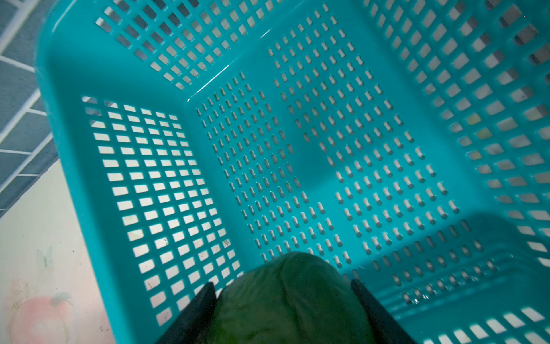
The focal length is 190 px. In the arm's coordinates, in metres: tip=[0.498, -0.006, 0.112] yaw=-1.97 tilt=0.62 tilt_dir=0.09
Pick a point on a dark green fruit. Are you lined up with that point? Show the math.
Dark green fruit: at (286, 297)
Where the gripper would land if it went straight down: (277, 289)
Error right in the image ~ 0.011 m
Error up in the image ~ 0.009 m (measured parallel to the ground, though from here the point appears below the landing spot)
Image right, in the arm's axes = (cos(yaw), sin(yaw)) = (cos(-1.97), sin(-1.97)) = (-0.389, -0.921)
Image up, in the arm's axes = (-sin(yaw), cos(yaw)) = (0.921, -0.389)
Move = error right * image right + error up * image up = 0.011 * (-0.389, -0.921) + 0.009 * (0.921, -0.389) = (0.004, -0.014) m
Target = tip + move = (0.498, -0.006) + (0.004, -0.014) = (0.502, -0.020) m
Distance to move = sqrt(0.004**2 + (-0.014)**2) = 0.015 m
Lined up (within 0.02 m)? 0.015 < 0.02, so yes
